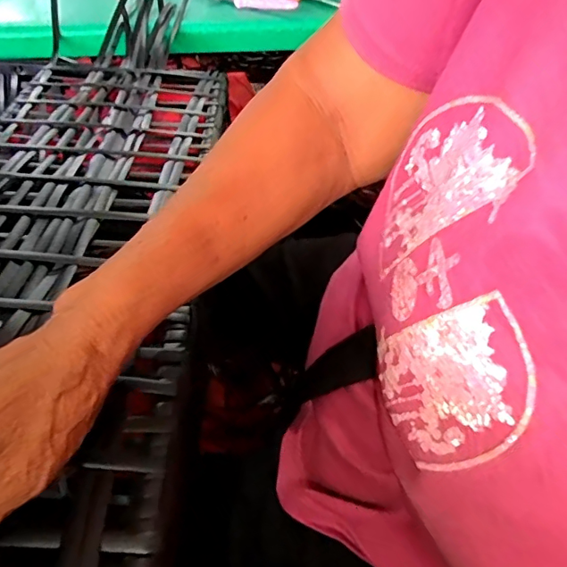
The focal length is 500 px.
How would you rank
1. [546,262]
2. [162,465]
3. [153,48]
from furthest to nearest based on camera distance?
[153,48] → [162,465] → [546,262]

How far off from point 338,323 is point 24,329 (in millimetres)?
205

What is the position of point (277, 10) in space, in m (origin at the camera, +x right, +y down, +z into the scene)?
(-0.012, -0.399, 0.724)

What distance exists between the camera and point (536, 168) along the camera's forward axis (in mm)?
162

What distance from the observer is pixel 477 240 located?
0.183 meters

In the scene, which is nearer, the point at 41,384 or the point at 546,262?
the point at 546,262

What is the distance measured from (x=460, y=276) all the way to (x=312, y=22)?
67.2cm

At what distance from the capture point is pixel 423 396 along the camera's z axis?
0.226 metres

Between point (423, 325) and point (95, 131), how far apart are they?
41.9 centimetres

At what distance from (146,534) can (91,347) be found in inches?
3.38

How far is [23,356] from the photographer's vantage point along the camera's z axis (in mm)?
209

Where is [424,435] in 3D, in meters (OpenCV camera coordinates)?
(0.058, 0.063, 0.222)

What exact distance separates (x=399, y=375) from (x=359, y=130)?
0.146 m

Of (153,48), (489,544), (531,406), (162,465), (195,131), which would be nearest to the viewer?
(531,406)

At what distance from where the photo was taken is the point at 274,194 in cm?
29.0

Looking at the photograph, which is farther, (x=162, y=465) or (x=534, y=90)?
(x=162, y=465)

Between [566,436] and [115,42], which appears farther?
[115,42]

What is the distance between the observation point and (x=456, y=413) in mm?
212

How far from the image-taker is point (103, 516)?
225 millimetres

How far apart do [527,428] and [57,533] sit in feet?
0.640

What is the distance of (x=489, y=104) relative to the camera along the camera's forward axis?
19.3 cm

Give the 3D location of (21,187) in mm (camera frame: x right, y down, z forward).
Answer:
(-227, -83, 410)

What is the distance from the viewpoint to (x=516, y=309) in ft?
0.576
